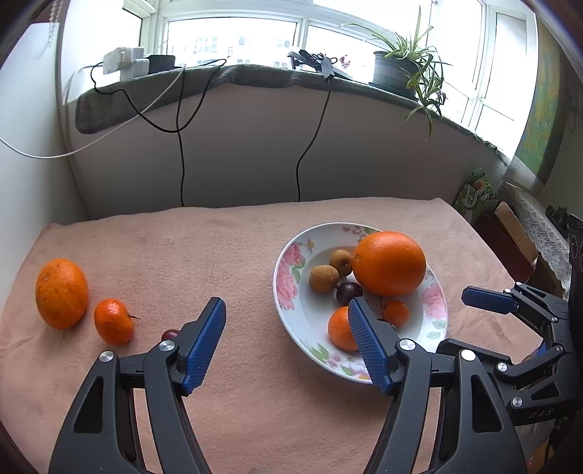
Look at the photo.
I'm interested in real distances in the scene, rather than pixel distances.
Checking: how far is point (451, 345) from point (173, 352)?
Straight line: 14.8 cm.
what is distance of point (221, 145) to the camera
That's 36.4 cm.
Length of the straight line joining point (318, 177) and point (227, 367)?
~41.3 cm
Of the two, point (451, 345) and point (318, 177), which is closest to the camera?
Point (451, 345), by the look of it.
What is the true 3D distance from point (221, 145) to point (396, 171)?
43.9 cm
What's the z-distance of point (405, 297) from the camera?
I'd say 20.8 cm.
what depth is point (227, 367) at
The depth is 15.3 cm.
